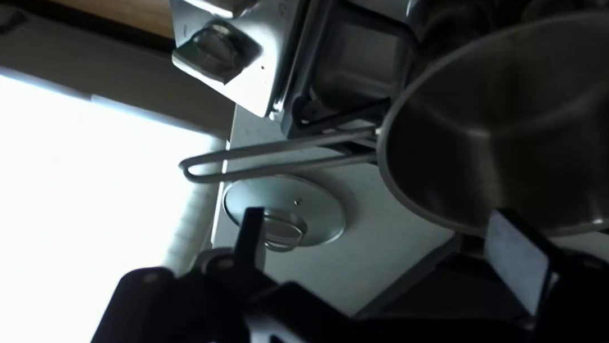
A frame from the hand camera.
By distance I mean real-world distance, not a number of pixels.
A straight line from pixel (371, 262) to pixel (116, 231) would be 2.7 ft long.
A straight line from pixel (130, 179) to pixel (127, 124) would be 0.7 ft long.
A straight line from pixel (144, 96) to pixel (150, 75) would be 0.3 ft long.
